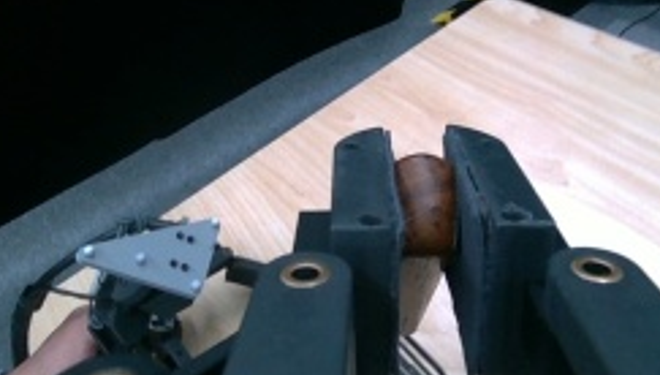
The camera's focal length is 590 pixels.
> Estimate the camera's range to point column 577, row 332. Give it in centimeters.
6.1 centimeters
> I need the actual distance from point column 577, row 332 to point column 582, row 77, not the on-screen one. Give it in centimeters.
53.5 centimeters
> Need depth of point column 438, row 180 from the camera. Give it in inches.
3.8 inches
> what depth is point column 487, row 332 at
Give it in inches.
3.2 inches
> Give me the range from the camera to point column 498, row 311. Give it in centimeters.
7.9 centimeters
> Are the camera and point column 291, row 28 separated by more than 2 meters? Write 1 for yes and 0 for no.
0
